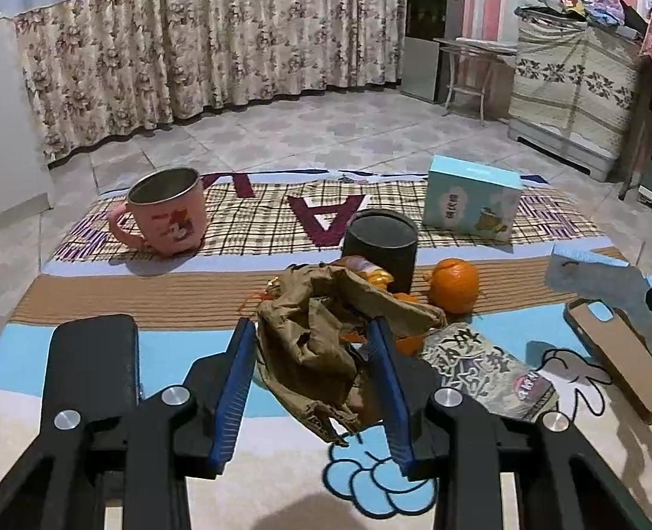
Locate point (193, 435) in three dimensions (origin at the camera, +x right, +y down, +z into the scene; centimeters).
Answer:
(-2.7, 3.6, 6.7)

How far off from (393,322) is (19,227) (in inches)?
69.03

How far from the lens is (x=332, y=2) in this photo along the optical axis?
7.083 feet

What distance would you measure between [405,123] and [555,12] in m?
1.20

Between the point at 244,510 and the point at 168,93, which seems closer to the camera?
the point at 244,510

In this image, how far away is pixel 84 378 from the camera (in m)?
0.22

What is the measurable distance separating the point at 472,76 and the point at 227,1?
70.51 inches

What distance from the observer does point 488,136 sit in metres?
2.04

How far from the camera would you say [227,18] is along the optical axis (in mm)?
1860

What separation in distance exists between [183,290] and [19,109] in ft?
4.87

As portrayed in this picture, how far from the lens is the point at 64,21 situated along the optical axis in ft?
4.15

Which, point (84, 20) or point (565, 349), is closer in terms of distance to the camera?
point (565, 349)

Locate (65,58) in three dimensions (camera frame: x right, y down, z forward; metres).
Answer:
(-1.427, -1.107, 1.399)

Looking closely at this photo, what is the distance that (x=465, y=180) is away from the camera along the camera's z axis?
0.36 m

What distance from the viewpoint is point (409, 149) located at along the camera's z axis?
1.80 m

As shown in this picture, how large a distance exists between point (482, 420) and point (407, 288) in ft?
0.72

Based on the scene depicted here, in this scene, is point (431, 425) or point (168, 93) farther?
point (168, 93)

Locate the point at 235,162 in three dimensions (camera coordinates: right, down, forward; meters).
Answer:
(-0.418, -0.473, 1.627)

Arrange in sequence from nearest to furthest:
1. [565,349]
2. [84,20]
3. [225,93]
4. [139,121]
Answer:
[565,349] → [84,20] → [139,121] → [225,93]

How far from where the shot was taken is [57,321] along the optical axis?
10.65 inches

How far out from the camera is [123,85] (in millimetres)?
1717

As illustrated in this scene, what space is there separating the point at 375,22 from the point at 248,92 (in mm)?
1174

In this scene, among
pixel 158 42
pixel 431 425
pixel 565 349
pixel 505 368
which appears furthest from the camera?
pixel 158 42
